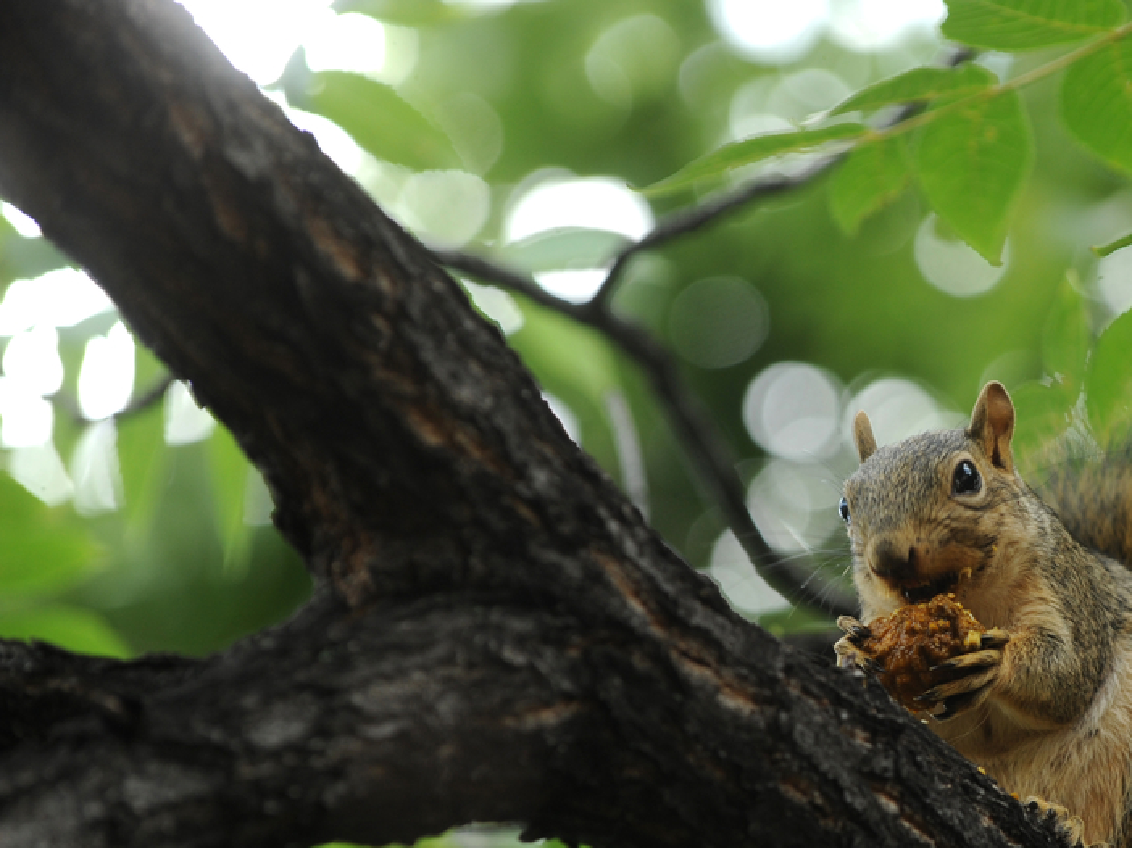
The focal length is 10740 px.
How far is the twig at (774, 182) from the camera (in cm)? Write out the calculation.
Endpoints: (572, 301), (975, 49)
True span ~ 18.6 cm
Span in pixels = sqrt((975 - 572)**2 + (301 - 49)**2) = 475 px
Depth = focal length * true span / span in pixels = 10740 * 18.6 / 475 = 420.6 cm
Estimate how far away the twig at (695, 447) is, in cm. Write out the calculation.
Endpoints: (487, 259), (849, 613)
True span ~ 19.6 cm
Span in pixels = sqrt((849 - 487)**2 + (613 - 259)**2) = 506 px
Depth = focal length * true span / span in pixels = 10740 * 19.6 / 506 = 416.0 cm
